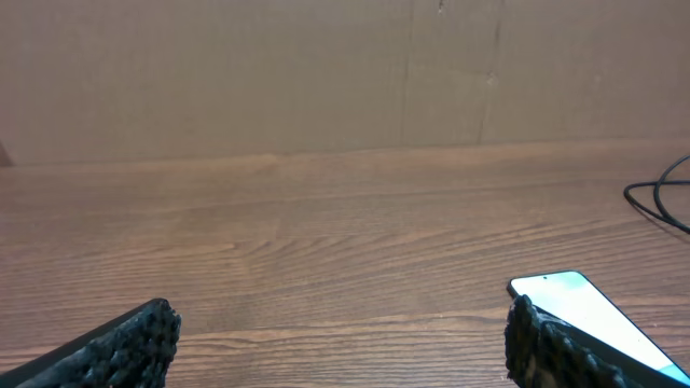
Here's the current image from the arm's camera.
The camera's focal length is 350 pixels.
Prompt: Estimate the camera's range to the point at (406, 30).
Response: The depth is 0.55 m.

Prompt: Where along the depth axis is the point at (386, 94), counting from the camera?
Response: Its depth is about 0.59 m.

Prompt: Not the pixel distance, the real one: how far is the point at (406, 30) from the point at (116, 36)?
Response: That's roughly 0.44 m.

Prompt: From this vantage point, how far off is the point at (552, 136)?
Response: Approximately 0.65 m.

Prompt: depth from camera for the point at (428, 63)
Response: The camera is 0.57 m from the point at (428, 63).

